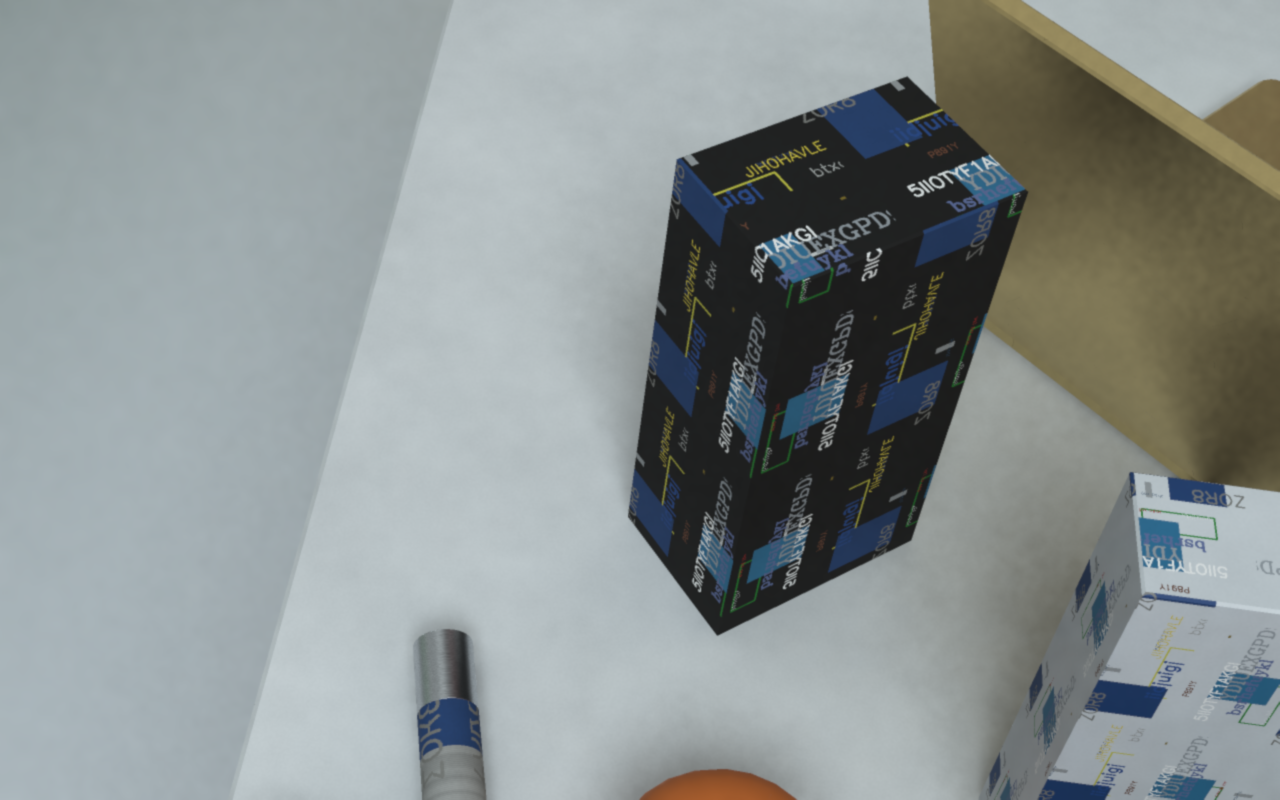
Query: depth of the battery @ 448,717
Reply in plain English.
Result: 24.0 inches from the camera.
Query: Is the box @ 813,343 at less than 50 inches from the camera?
Result: Yes.
Query: For the surface at 140,191 and the surface at 525,66, which is farther from the camera? Reply in plain English.
Result: The surface at 140,191, by depth.
Query: Checking: how far is the surface at 834,406 from my camera right now? Reply in plain English.
Result: 23.3 inches from the camera.
Query: Let me know the depth of the surface at 1221,731. Reply in plain English.
Result: 20.1 inches, roughly.
Query: Which is nearer to us in this shot, the surface at 194,302 or the surface at 750,464? Reply in plain English.
Result: The surface at 750,464.
Query: Checking: how far is the box @ 813,343 from the surface at 194,302? Reply in plain English.
Result: 43.7 inches
